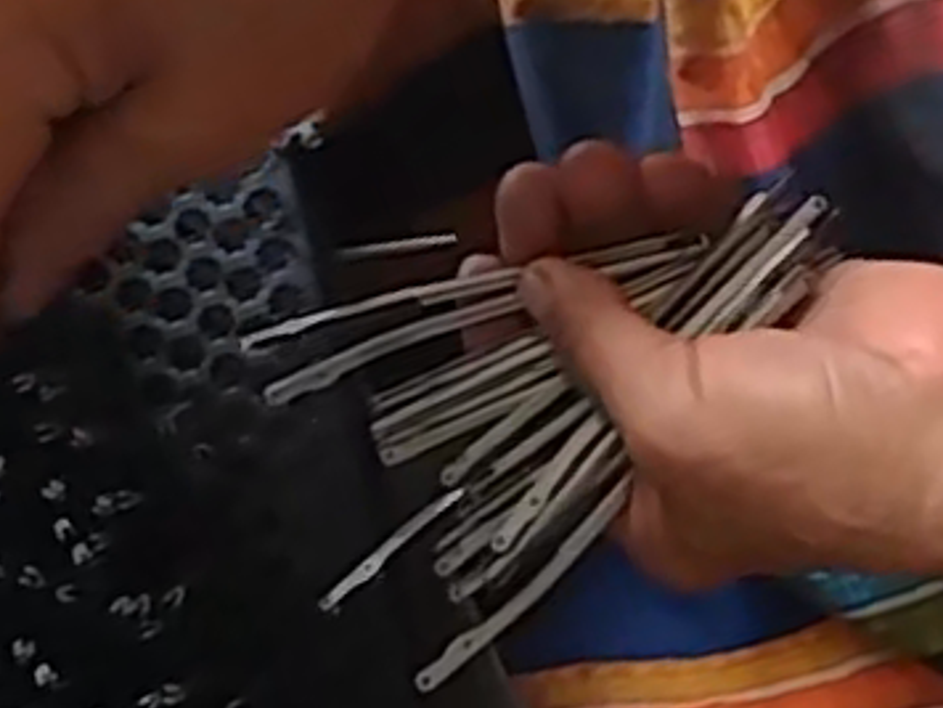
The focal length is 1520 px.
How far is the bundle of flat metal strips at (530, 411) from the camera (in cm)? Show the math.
Endpoints: (262, 390), (830, 218)
Real span: about 13.4 cm
Span in pixels = sqrt((830 - 262)^2 + (390 - 218)^2) = 593 px
Depth = focal length * real span / span in pixels = 1520 * 13.4 / 593 = 34.3 cm
